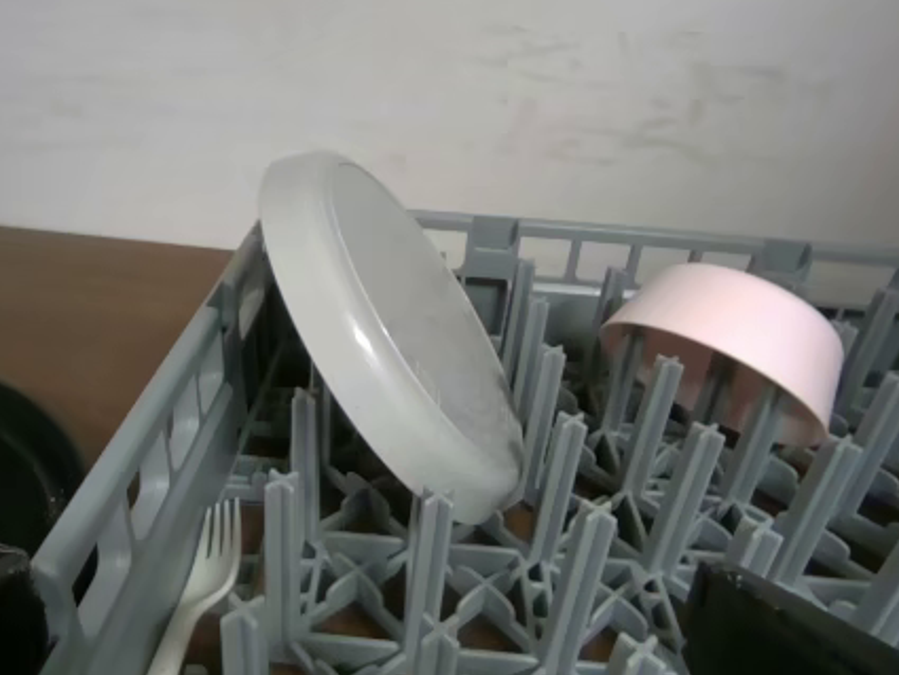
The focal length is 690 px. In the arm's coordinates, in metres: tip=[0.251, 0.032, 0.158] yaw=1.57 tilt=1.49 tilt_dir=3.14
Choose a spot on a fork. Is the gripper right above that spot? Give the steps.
Fork: pixel (214, 568)
Spot straight below the gripper: below the picture
Error right in the picture ≈ -0.057 m
Error up in the picture ≈ 0.137 m
Picture right, in the arm's axes = (cos(yaw), sin(yaw)) = (cos(1.57), sin(1.57)) = (0.001, 1.000)
Picture up, in the arm's axes = (-sin(yaw), cos(yaw)) = (-1.000, 0.001)
Move = error right × picture right + error up × picture up = -0.057 × (0.001, 1.000) + 0.137 × (-1.000, 0.001) = (-0.137, -0.057) m
New position = tip + move = (0.251, 0.032) + (-0.137, -0.057) = (0.114, -0.025) m
Length of the move = √((-0.137)² + (-0.057)²) = 0.148 m
Lined up (within 0.02 m)? 0.148 ≥ 0.02, so no
